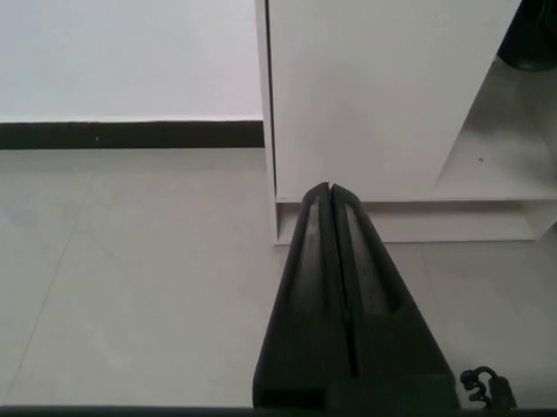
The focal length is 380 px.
(1) What distance is the surface at column 205, row 159 from the camera at, in m? A rough figure will do.
Solution: Approx. 0.71 metres
(2) As seen in the photo, which lies farther from the camera: the surface at column 353, row 22 or the surface at column 179, row 140?
Solution: The surface at column 179, row 140
(3) Depth estimate for the surface at column 107, row 99, please. Answer in m. A rough figure will do.
Solution: Approx. 0.65 metres
